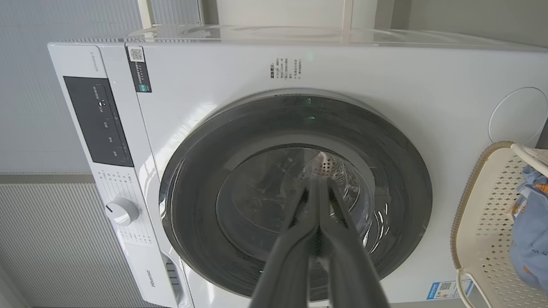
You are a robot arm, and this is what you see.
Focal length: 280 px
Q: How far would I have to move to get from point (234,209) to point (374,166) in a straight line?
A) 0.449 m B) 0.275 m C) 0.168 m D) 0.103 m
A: B
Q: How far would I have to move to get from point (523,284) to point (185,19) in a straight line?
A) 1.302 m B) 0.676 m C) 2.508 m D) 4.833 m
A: A
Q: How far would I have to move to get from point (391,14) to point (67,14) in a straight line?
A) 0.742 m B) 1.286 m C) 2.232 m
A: B
